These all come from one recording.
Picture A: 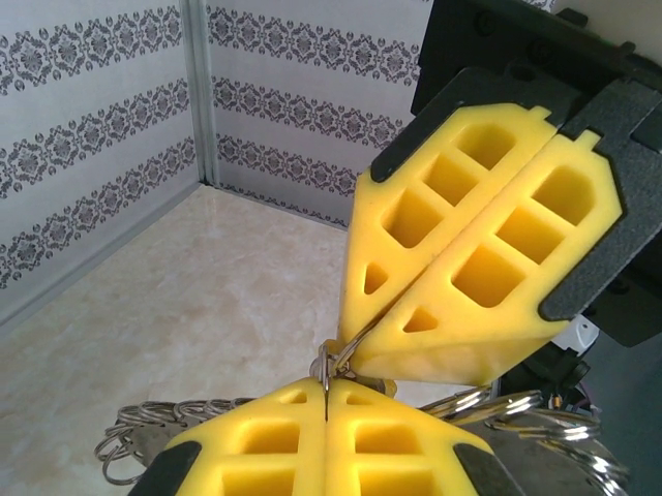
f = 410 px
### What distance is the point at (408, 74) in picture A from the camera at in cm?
About 72.5 cm.

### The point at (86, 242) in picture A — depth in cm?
75.9 cm from the camera.

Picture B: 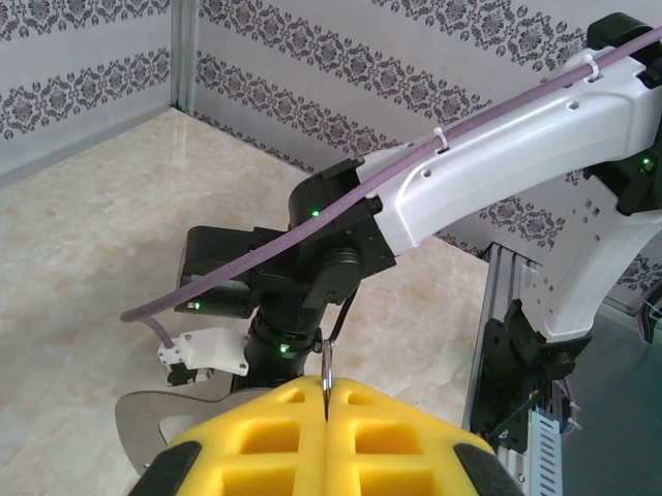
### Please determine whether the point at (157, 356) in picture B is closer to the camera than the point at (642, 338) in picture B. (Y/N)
Y

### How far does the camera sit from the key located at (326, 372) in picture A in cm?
That's 8.8 cm.

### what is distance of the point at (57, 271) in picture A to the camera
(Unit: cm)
I'd say 71.4 cm.

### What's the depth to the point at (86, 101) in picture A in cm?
67.1 cm from the camera.

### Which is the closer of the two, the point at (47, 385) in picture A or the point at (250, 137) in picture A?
The nearer one is the point at (47, 385) in picture A.

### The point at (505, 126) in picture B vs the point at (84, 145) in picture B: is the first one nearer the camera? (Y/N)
Y

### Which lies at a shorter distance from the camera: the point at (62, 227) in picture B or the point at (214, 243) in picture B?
The point at (214, 243) in picture B is nearer.

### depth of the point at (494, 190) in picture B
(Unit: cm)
It's 26.4 cm away.

